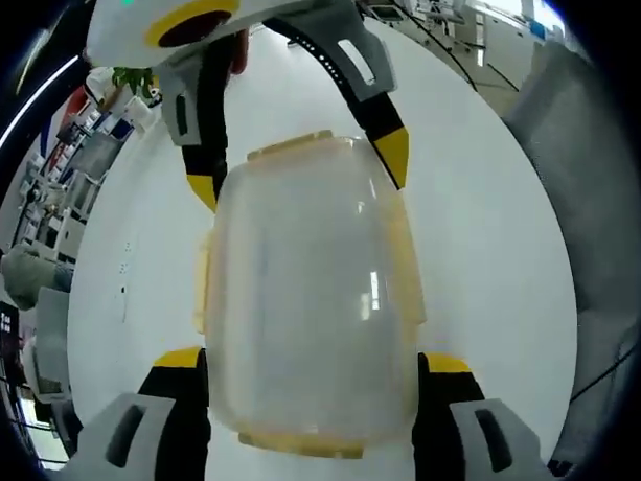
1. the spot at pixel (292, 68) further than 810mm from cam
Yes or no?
No
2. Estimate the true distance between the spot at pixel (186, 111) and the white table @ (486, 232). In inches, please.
9
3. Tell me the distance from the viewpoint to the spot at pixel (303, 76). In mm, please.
341
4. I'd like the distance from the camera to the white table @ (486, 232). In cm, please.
15
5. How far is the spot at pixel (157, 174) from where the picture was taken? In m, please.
0.37
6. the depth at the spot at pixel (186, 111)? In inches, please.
4
